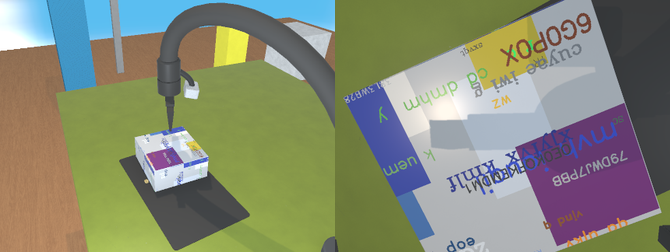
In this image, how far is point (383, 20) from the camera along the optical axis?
21.7cm

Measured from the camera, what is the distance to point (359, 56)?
223 millimetres

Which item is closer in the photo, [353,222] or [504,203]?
[504,203]

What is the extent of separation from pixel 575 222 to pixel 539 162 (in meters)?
0.05

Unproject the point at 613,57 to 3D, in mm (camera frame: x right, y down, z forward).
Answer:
(98, -60, 220)

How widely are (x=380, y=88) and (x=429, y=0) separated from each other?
102 mm

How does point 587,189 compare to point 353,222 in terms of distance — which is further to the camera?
point 353,222

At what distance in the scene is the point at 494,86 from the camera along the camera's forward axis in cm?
15.5

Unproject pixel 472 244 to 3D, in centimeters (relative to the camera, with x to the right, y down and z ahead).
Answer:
(-2.1, 8.2, 17.5)

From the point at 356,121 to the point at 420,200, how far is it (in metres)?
0.07

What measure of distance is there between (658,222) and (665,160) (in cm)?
6.5

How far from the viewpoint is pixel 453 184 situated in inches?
6.59

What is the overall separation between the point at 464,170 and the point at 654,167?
18.6 cm

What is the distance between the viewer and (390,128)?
0.16 meters

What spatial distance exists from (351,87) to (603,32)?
23.0cm

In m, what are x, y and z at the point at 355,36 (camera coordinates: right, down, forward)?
(-0.128, -0.078, 0.220)

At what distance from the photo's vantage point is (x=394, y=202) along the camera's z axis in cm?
24.8

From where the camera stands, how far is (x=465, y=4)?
215mm

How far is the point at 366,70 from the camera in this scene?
225 mm

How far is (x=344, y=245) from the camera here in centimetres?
25.7
